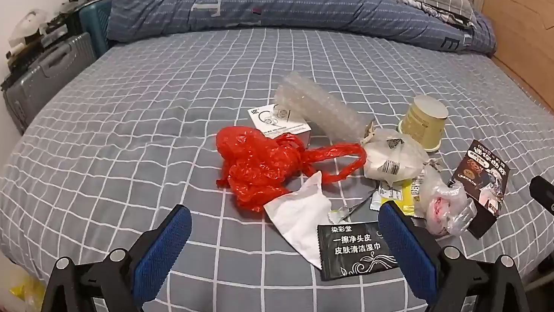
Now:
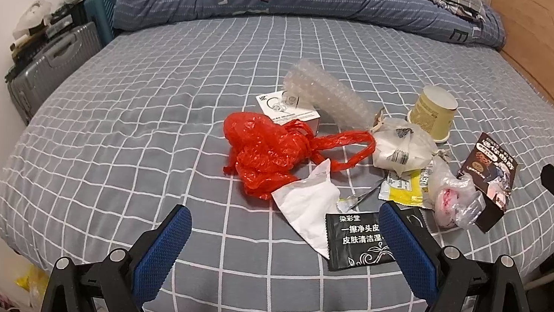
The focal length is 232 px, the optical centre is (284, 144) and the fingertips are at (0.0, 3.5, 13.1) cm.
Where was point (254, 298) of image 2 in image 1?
[248, 308]
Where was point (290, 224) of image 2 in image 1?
[282, 236]
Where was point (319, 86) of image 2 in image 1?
[310, 99]
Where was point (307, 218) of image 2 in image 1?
[299, 229]
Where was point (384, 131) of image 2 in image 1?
[375, 142]
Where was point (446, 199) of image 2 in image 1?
[438, 207]
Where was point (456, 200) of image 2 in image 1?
[447, 208]
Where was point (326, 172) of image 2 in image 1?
[318, 184]
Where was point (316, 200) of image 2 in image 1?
[308, 211]
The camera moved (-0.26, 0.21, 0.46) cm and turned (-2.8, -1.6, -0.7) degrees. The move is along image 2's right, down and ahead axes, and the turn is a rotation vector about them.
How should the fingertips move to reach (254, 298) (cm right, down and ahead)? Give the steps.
In image 1: (248, 308)
Lens distortion: too large to triangulate
Depth ~ 17.8 cm
Right of the camera ~ -2.8 cm
Down from the camera ~ 14.3 cm
Offset = (right, down, depth) - fingertips = (-2.8, 14.3, 17.8) - (0.0, 3.5, 13.1) = (-2.8, 10.8, 4.7) cm
Between the fingers? no
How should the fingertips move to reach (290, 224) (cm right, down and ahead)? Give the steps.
In image 1: (282, 236)
Lens distortion: small
With the camera's turn undone = (282, 236) rotated by (2.8, 1.6, 0.7) degrees = (287, 223)
Disparity in x = 287 - 290 = -3 px, too small to triangulate
Depth ~ 23.0 cm
Right of the camera ~ 0.6 cm
Down from the camera ~ 8.4 cm
Offset = (right, down, depth) - fingertips = (0.6, 8.4, 23.0) - (0.0, 3.5, 13.1) = (0.6, 4.9, 9.9) cm
Between the fingers? no
